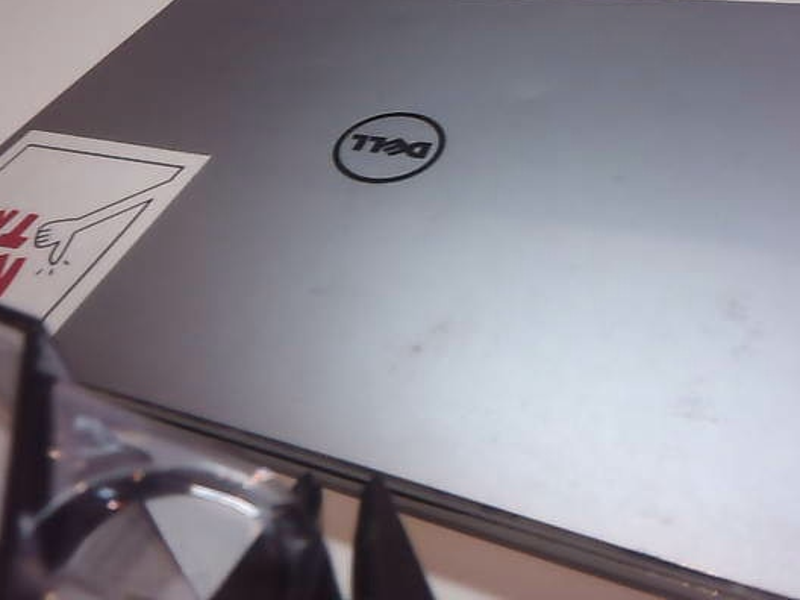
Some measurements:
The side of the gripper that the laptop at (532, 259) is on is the right.
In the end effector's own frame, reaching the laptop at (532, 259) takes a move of 4.2 cm to the right, 2.6 cm down and 10.0 cm forward.
